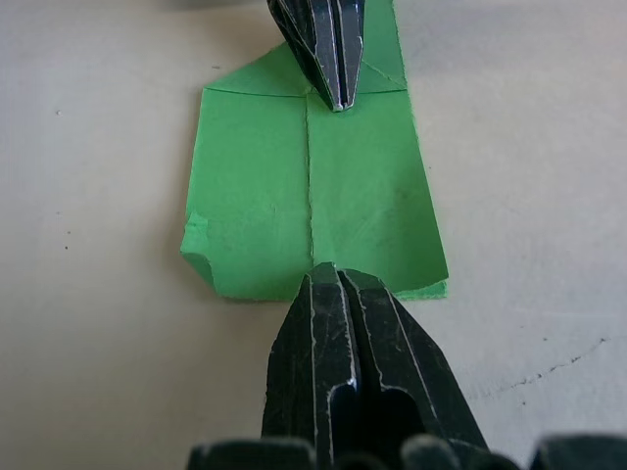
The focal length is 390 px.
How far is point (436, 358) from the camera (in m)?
0.064
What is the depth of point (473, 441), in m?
0.053
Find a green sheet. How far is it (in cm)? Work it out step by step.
Position in the image: (299, 185)
Edges: (188, 193), (417, 145)
Size in the image = √((417 − 188)² + (193 − 145)²) = 234 px
Physical size ≈ 7.3 cm
Distance = focal length × physical size / size in the image = 390 × 7.3 / 234 = 12.2 cm
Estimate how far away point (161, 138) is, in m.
0.123
